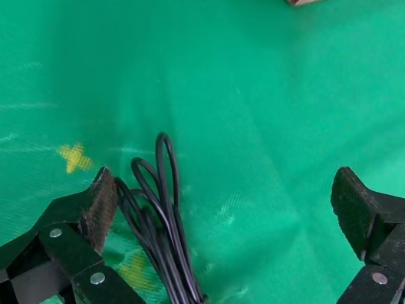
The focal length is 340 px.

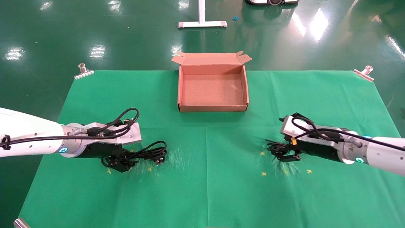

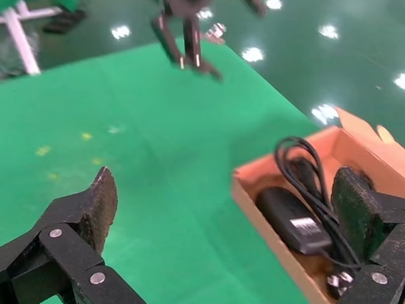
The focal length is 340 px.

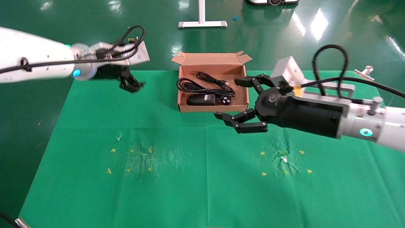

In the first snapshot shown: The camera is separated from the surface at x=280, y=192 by 19.1 cm.
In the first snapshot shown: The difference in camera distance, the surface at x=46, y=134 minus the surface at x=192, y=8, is -3.8 cm.
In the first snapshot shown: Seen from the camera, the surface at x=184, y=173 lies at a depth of 17.6 cm.
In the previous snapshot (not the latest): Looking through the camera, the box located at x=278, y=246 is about 37.2 cm away.
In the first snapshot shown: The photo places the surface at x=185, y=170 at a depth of 17.6 cm.
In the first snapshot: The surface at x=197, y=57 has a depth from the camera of 19.2 cm.
